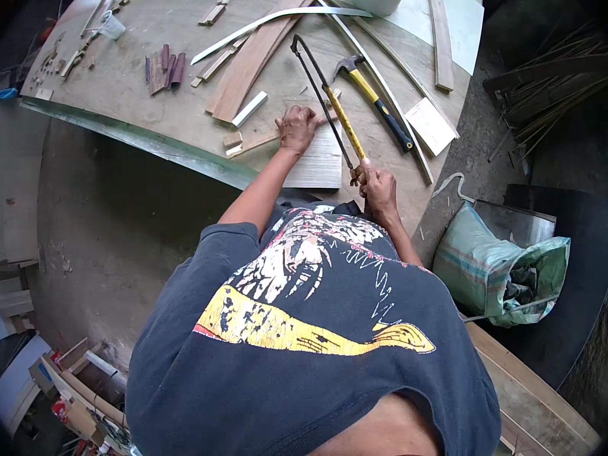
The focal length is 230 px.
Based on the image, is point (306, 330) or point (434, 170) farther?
point (434, 170)

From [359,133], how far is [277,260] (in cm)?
42.7

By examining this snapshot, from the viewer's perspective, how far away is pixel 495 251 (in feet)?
2.87

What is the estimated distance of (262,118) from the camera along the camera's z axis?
499 mm

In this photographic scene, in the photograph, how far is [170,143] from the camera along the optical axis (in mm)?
526

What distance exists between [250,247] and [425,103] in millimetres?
542

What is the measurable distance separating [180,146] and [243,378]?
582 millimetres

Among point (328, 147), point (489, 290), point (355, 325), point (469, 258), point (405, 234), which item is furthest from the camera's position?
point (469, 258)

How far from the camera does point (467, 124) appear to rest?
1.24 m

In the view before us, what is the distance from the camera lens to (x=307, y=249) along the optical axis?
0.659ft

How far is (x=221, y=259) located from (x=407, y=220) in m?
0.46

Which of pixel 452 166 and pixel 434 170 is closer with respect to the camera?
pixel 434 170

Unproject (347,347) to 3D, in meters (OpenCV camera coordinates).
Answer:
(0.032, 0.090, 0.157)

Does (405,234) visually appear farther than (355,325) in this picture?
Yes

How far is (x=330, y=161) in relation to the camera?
498 millimetres

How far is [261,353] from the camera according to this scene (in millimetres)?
140

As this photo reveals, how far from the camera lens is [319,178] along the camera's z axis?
50.3cm

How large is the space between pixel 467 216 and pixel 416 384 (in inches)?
55.24

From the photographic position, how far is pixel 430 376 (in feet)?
0.46

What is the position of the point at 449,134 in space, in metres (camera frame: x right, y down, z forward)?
(0.379, -0.249, 0.487)

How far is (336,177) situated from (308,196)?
3.19 inches

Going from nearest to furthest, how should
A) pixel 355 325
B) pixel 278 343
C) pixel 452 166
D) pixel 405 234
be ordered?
pixel 278 343 → pixel 355 325 → pixel 405 234 → pixel 452 166

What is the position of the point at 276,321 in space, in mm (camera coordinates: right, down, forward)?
(-19, 66, 155)
